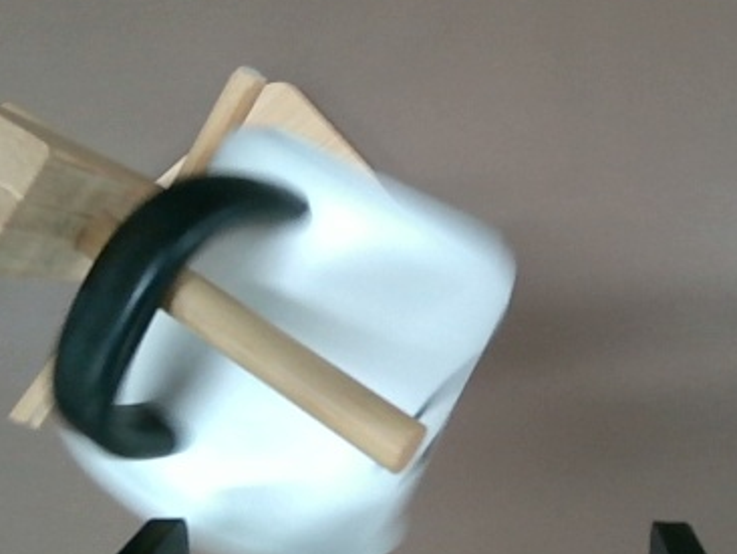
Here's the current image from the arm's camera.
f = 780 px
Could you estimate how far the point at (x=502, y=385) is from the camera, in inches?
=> The point at (x=502, y=385) sits about 18.2 inches away.
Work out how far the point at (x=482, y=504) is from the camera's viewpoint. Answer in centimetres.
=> The point at (x=482, y=504) sits about 46.0 centimetres away.
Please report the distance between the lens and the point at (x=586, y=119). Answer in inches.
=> It's about 18.3 inches away.
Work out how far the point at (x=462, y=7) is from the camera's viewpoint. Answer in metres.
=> Approximately 0.470 metres.
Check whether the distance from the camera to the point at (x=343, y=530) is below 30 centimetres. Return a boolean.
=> True
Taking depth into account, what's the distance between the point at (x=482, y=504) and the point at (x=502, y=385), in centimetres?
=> The distance is about 7.1 centimetres.
